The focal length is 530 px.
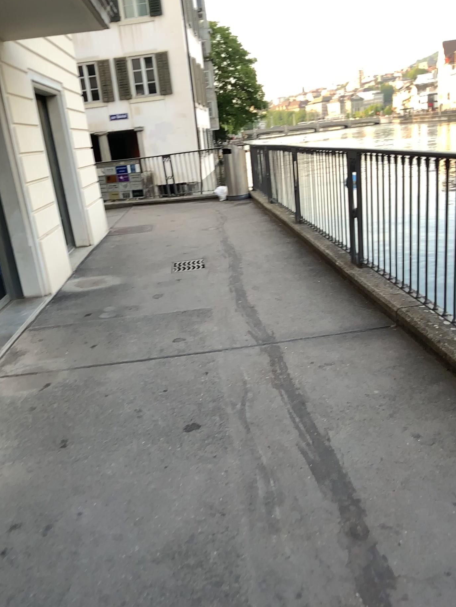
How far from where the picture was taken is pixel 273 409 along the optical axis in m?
2.74

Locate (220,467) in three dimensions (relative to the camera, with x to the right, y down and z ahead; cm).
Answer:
(-3, 71, 232)

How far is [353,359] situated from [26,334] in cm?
259

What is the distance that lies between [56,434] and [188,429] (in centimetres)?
69

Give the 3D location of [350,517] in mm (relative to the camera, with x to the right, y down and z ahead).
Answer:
(446, 776, 1935)

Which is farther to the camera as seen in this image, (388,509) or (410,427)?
(410,427)

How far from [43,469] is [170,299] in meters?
2.48

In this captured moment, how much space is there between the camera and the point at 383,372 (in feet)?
9.81

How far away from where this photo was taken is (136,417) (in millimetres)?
2811

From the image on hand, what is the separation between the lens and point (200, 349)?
361cm

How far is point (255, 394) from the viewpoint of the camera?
9.58 ft

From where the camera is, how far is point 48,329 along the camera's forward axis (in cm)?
430

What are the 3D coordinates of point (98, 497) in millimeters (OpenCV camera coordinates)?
(-539, 805, 2206)

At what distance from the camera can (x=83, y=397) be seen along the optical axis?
10.2 ft

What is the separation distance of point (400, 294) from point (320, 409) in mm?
1346

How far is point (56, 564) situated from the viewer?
187 centimetres

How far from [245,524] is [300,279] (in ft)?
10.4

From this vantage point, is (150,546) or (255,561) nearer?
(255,561)

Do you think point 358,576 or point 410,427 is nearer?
point 358,576

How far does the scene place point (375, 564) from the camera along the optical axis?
1725 mm

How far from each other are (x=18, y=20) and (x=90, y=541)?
421 centimetres

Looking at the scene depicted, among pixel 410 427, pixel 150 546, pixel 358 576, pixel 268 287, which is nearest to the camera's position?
pixel 358 576

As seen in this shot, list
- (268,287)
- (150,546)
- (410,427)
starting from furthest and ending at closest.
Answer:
(268,287)
(410,427)
(150,546)
